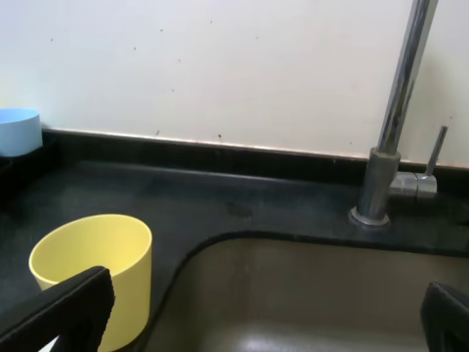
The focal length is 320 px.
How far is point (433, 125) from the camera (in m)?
0.476
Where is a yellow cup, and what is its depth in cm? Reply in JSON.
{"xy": [103, 240], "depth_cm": 26.1}
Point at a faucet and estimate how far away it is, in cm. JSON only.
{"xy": [387, 182], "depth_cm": 38.9}
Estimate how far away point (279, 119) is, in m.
0.480
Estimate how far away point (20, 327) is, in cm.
6.4
